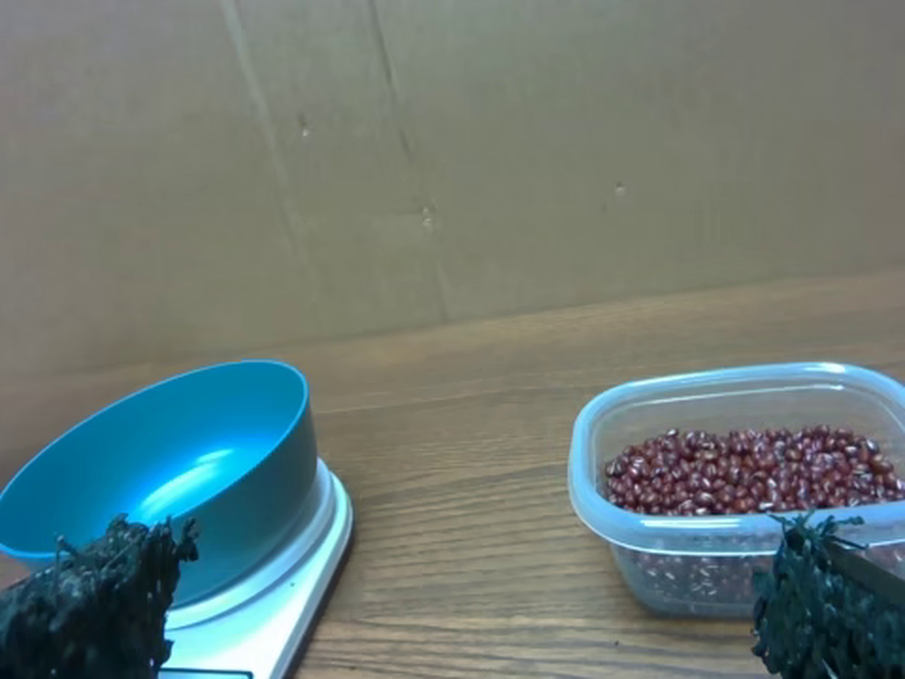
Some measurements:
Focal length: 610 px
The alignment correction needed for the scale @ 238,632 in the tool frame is 121mm left and 190mm down.
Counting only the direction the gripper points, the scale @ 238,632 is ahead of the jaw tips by 143mm.
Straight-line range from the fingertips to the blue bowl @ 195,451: 371mm.
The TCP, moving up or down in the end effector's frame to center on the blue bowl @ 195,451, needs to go 170mm down.
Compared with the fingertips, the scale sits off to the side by 121mm left.
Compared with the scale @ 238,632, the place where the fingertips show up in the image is higher.
